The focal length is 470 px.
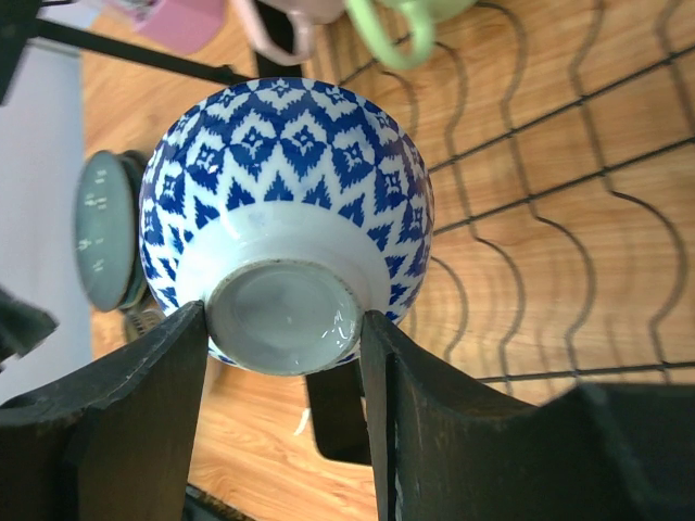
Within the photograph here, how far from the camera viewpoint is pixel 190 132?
14.0 cm

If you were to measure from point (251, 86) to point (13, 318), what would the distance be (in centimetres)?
29.3

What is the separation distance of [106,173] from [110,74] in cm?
22.4

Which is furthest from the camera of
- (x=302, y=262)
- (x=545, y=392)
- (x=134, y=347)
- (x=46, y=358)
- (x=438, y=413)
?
(x=46, y=358)

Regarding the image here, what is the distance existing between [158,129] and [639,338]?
0.566 m

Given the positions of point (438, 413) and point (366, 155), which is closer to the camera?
point (438, 413)

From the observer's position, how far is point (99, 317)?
0.749 metres

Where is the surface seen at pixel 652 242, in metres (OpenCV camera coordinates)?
(0.145, -0.009, 0.236)

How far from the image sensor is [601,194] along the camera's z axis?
25.0 centimetres

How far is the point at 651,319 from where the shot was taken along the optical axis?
23.6 cm

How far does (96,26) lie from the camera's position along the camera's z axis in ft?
2.452

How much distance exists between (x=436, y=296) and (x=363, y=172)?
191 mm

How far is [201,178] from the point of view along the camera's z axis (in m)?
0.135

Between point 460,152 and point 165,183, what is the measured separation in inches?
8.29

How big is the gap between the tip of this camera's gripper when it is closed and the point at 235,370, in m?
0.356

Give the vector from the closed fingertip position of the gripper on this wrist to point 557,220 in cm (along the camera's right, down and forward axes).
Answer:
(13.4, -3.9, 11.6)

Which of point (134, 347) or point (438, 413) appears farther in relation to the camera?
point (134, 347)

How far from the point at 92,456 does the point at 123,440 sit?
12 millimetres

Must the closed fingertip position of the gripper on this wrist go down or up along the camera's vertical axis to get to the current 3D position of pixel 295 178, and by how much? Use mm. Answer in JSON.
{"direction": "up", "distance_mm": 40}

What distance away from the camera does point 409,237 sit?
154 millimetres

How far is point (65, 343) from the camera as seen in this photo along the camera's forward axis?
30.96 inches

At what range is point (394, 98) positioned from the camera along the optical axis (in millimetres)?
335

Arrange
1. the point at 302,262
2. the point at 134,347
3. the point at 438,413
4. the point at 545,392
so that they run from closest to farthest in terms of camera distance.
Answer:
the point at 438,413 < the point at 134,347 < the point at 302,262 < the point at 545,392

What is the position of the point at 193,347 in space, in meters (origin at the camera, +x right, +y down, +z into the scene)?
(-0.043, 0.025, 0.128)

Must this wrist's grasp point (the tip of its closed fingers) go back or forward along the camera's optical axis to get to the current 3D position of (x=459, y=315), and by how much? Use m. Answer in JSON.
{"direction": "forward", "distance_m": 0.156}

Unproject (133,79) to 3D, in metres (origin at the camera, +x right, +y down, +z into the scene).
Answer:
(-0.310, -0.262, 0.642)
